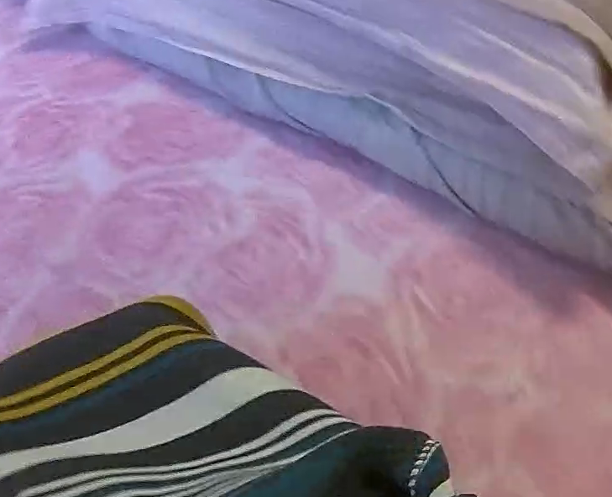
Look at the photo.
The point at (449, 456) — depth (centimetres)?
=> about 40 cm
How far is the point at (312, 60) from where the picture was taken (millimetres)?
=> about 548 mm
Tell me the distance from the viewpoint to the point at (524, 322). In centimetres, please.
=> about 48 cm
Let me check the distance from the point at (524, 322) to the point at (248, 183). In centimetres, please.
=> about 29 cm
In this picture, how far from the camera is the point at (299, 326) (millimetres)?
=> about 476 mm
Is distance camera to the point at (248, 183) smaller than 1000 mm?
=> yes
